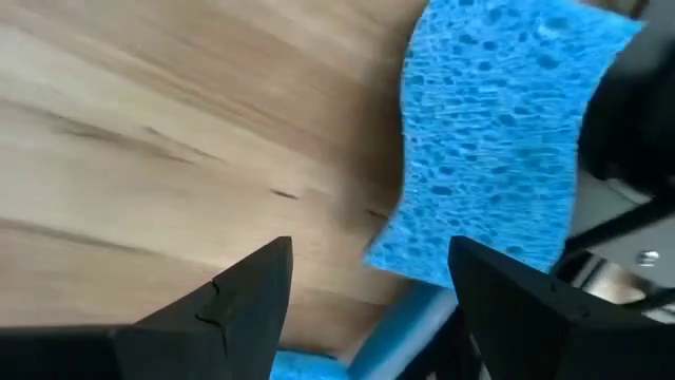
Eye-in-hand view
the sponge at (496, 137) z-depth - 127 mm.
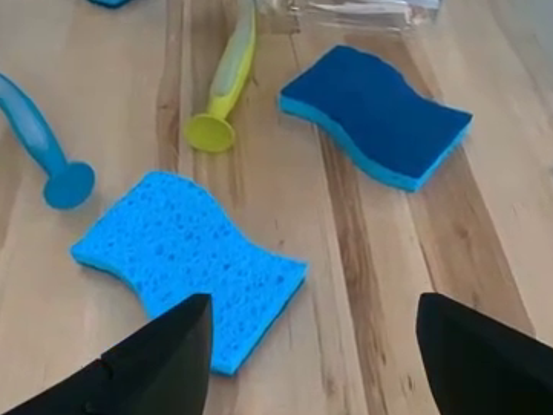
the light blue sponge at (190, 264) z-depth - 243 mm.
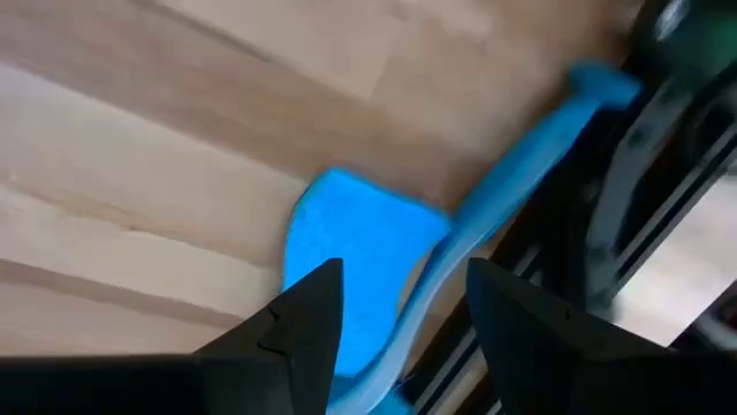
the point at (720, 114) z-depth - 169 mm.
